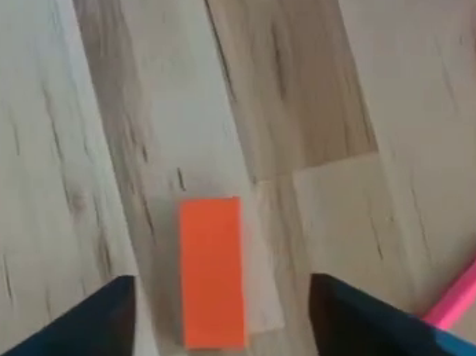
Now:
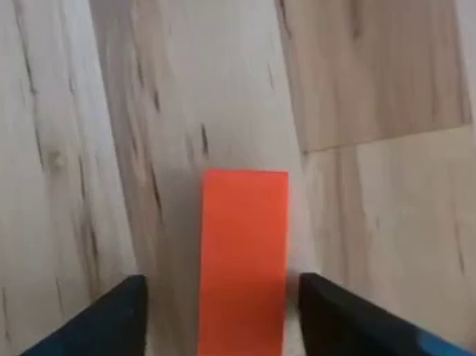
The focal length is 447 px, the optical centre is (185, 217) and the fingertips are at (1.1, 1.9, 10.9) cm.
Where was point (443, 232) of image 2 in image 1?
[364, 230]
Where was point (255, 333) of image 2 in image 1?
[225, 316]
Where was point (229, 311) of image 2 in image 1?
[202, 297]
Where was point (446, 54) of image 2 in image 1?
[352, 100]
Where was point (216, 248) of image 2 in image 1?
[192, 255]
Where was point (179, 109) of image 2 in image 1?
[161, 158]
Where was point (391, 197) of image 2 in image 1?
[321, 208]
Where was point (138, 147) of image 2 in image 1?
[134, 188]
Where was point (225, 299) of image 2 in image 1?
[200, 292]
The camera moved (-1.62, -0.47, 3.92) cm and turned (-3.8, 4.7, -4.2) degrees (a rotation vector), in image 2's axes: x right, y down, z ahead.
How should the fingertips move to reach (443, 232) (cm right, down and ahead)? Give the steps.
Match in image 1: (364, 230)
Lens distortion: small
With the camera's turn undone = (364, 230) rotated by (3.8, -4.7, 4.2) degrees = (322, 212)
Shift in x = 322 − 443 = -121 px
Pixels from centre = 322 − 185 = 137 px
Depth = (focal length × move right − pixels from centre × move ahead) / shift = (447 × (-1.62) − 137 × 3.92) / (-121) = (-724.14 − 537.04) / (-121) = -1261.18 / (-121) = 10.4 cm
Right of the camera = (x − centre x) × depth / focal length = (443 − 185) × 10.4 / 447 = 6.0 cm
Down from the camera = (y − centre y) × depth / focal length = (232 − 217) × 10.4 / 447 = 0.3 cm
Offset = (right, down, depth) − fingertips = (6.0, 0.3, 10.4) − (1.1, 1.9, 10.9) = (4.9, -1.6, -0.5) cm
Is that point where the fingertips would close? no
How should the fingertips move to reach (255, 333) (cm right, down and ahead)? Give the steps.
Match in image 1: (225, 316)
Lens distortion: small
With the camera's turn undone = (225, 316) rotated by (3.8, -4.7, 4.2) degrees = (182, 286)
Shift in x = 182 − 255 = -73 px
Pixels from centre = 182 − 185 = -3 px
Depth = (focal length × move right − pixels from centre × move ahead) / shift = (447 × (-1.62) − (-3) × 3.92) / (-73) = (-724.14 − (-11.76)) / (-73) = -712.38 / (-73) = 9.8 cm
Right of the camera = (x − centre x) × depth / focal length = (255 − 185) × 9.8 / 447 = 1.5 cm
Down from the camera = (y − centre y) × depth / focal length = (333 − 217) × 9.8 / 447 = 2.5 cm
Offset = (right, down, depth) − fingertips = (1.5, 2.5, 9.8) − (1.1, 1.9, 10.9) = (0.4, 0.6, -1.1) cm
Is that point where the fingertips would close? yes
